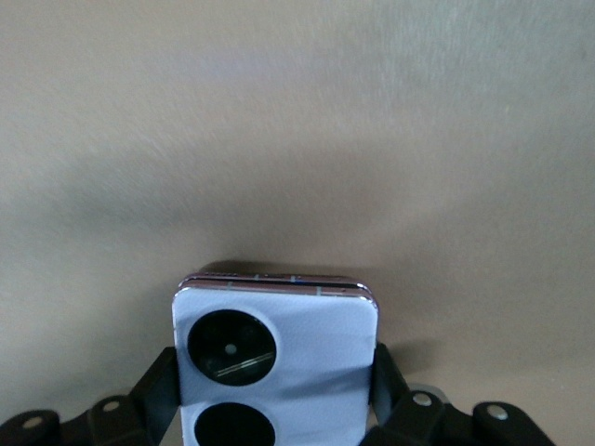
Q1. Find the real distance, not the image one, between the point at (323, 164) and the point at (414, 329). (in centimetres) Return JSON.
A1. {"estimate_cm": 7.5}

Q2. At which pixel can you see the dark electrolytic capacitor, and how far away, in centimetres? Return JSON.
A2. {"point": null, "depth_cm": null}

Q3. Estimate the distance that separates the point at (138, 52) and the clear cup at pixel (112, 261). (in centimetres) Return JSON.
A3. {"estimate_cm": null}

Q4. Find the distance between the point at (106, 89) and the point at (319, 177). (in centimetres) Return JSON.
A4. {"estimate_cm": 8.1}

